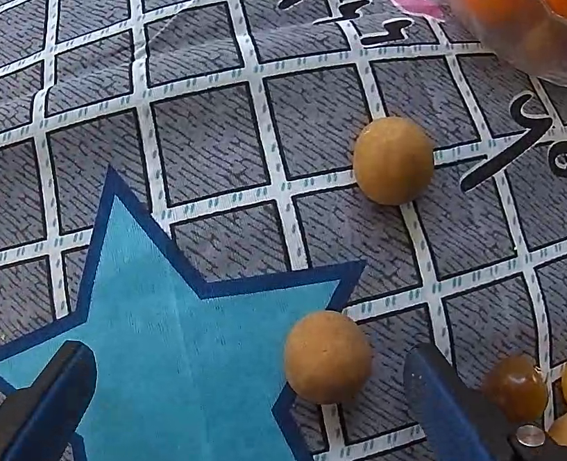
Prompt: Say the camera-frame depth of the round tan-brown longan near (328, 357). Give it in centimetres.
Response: 10.9 centimetres

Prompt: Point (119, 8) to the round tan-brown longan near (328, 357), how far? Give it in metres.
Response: 0.155 metres

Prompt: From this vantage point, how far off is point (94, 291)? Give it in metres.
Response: 0.129 metres

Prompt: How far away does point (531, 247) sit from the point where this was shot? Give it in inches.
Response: 5.4 inches

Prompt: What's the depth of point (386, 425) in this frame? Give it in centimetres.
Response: 12.3 centimetres

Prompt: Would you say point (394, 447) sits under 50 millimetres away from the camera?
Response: no

